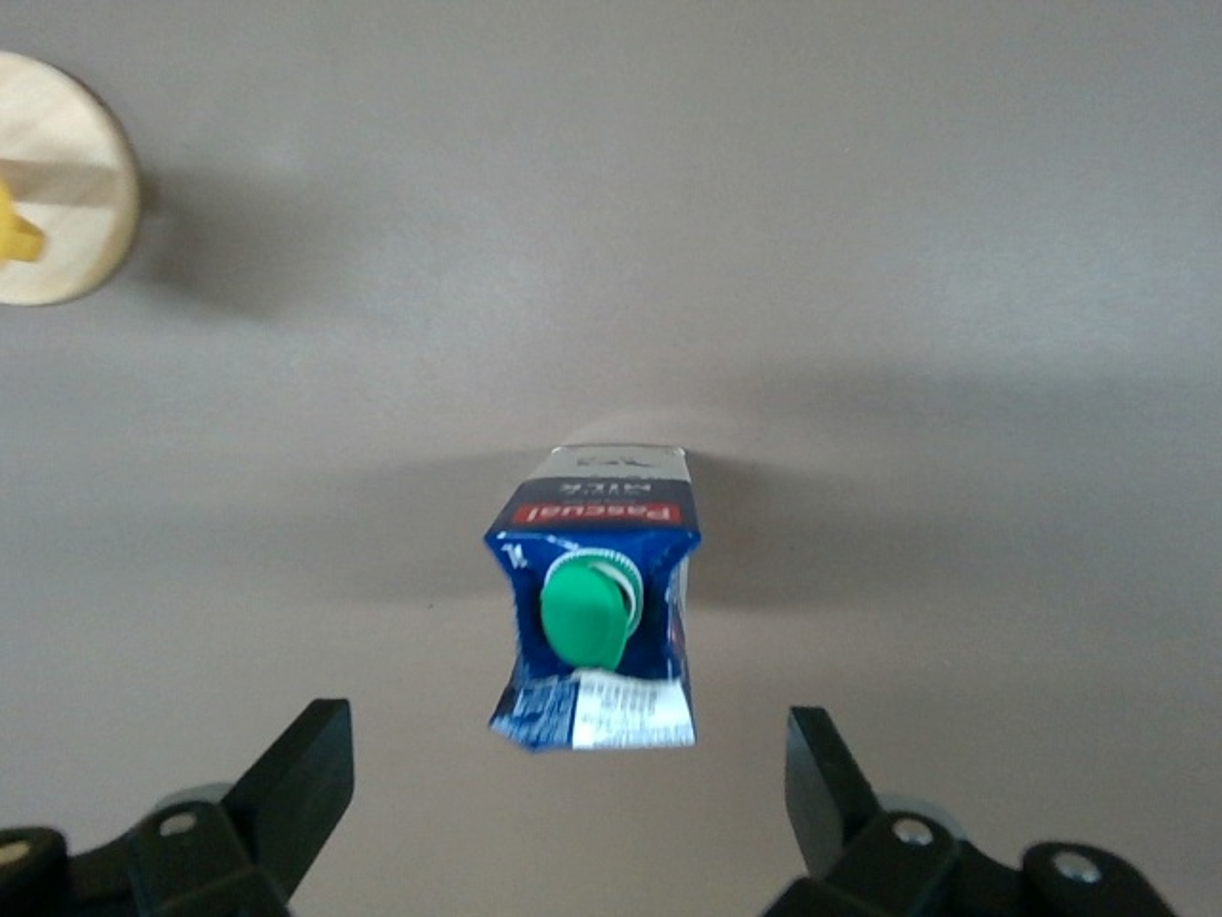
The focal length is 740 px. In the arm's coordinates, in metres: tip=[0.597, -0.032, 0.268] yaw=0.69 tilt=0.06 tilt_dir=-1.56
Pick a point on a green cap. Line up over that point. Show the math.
Green cap: pixel (592, 597)
Going straight down, the gripper lands at: (591, 640)
Offset right in the image ≈ 0.001 m
Offset up in the image ≈ 0.014 m
Image right, in the arm's axes = (cos(yaw), sin(yaw)) = (cos(0.69), sin(0.69)) = (0.771, 0.637)
Image up, in the arm's axes = (-sin(yaw), cos(yaw)) = (-0.637, 0.771)
Move = offset right × image right + offset up × image up = 0.001 × (0.771, 0.637) + 0.014 × (-0.637, 0.771) = (-0.008, 0.011) m
Target = tip + move = (0.597, -0.032) + (-0.008, 0.011) = (0.589, -0.021) m
Length of the move = √((-0.008)² + 0.011²) = 0.014 m
Lined up before the move (within 0.02 m)? 0.014 < 0.02, so yes
